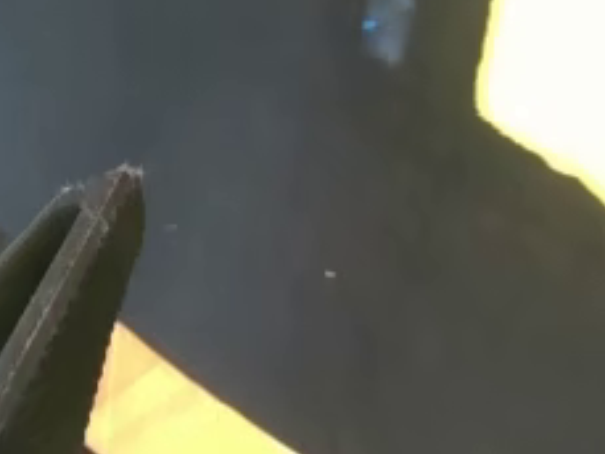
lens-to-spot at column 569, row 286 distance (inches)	10
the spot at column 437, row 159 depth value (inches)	11
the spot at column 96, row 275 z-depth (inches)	4
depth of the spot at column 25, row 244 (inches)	4
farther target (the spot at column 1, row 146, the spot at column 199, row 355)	spot at column 1, row 146
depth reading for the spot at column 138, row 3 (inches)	17
